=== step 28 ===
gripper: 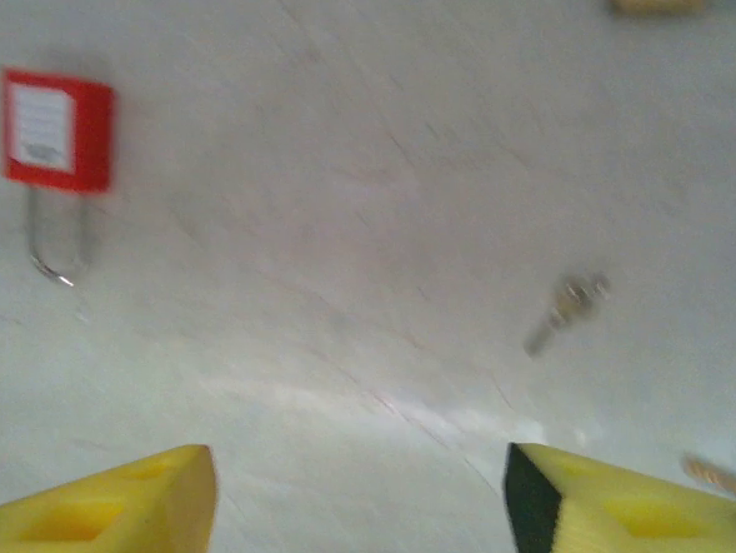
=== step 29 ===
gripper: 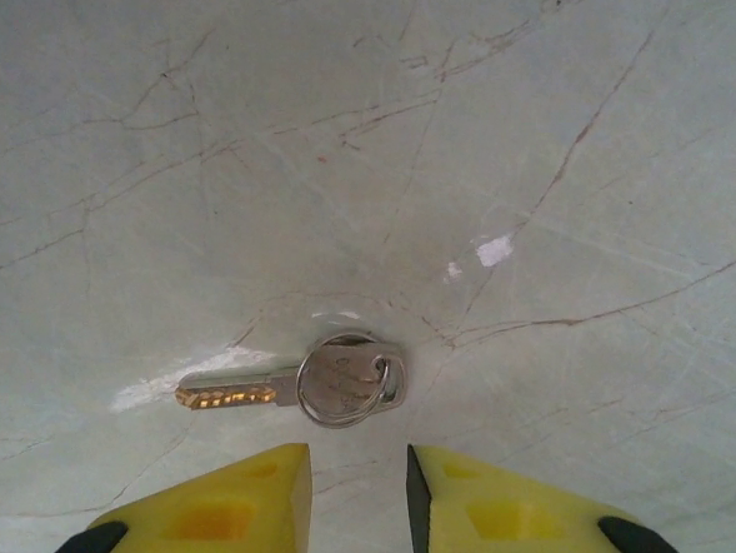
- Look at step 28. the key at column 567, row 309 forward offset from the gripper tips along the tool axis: 10 centimetres.
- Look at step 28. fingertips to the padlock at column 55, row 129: 19 centimetres.
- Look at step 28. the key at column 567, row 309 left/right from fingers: Right: 8 centimetres.
